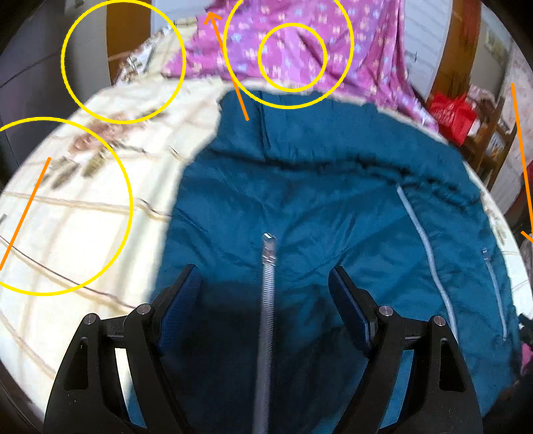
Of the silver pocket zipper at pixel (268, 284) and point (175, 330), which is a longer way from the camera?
Comparing how far the silver pocket zipper at pixel (268, 284) and point (175, 330) are from the camera, the farther is the silver pocket zipper at pixel (268, 284).
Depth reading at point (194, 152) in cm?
The z-distance from the camera to point (194, 152) is 26 cm.
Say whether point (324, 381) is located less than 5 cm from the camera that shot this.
No
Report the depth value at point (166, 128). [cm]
The estimated depth of point (166, 128) from the camera is 30 cm.
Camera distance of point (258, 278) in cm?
By my estimate, point (258, 278) is 15 cm from the camera.
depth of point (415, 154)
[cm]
From the lens, point (415, 154) is about 24 cm away.
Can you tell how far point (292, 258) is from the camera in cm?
The estimated depth of point (292, 258) from the camera is 16 cm.
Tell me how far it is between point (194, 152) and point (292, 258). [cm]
A string stretched from point (194, 152) to point (292, 258) would measure 20 cm.
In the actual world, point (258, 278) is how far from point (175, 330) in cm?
Measured in 3D, the distance from point (258, 278) to point (175, 330) is 8 cm.
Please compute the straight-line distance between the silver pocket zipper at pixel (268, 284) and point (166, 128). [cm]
distance from the silver pocket zipper at pixel (268, 284) to point (166, 128) is roughly 31 cm
